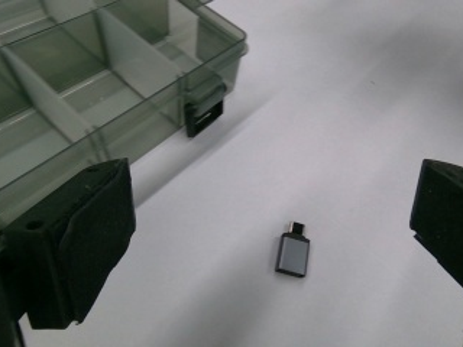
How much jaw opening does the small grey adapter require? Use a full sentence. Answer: Width-wise, the small grey adapter comes in at 1.5 cm.
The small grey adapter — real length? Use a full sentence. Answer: The overall length of the small grey adapter works out to 2.6 cm.
